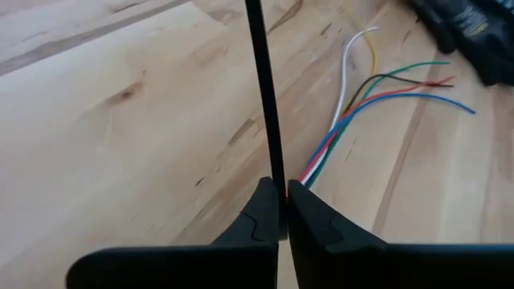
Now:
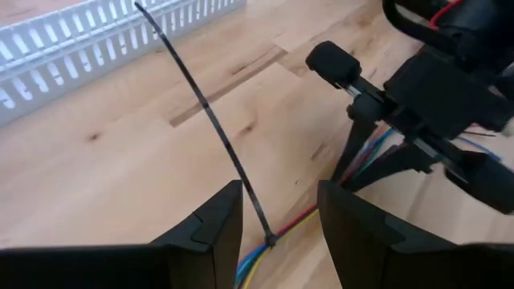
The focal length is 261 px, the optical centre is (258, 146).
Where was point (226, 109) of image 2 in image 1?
[90, 62]
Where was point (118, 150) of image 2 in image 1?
out of view
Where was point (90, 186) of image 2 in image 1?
out of view
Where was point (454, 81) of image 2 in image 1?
moved
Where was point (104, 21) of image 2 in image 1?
out of view
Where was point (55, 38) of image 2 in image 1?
out of view
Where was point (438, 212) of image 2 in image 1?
[412, 216]
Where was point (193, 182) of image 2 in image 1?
out of view
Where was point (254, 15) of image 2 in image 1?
out of view
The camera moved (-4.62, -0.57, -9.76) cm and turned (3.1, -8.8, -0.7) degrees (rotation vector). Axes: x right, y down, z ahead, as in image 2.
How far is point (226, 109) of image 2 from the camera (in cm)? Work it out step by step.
Match in image 1: (90, 62)
Lens distortion: small
Corrected for the turn = (90, 62) rotated by (-3.1, 8.8, 0.7) degrees = (145, 82)
Parallax in x = 145 - 226 = -81 px
Pixels from centre = 145 - 258 = -113 px
Depth = (focal length · move right - pixels from centre · move ahead) / parallax = (261 · (-4.62) - (-113) · (-9.76)) / (-81) = (-1205.82 - 1102.88) / (-81) = -2308.7 / (-81) = 28.5 cm
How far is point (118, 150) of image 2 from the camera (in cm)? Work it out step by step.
Match in image 1: out of view, so can't triangulate
Estimated depth ≈ 23.1 cm
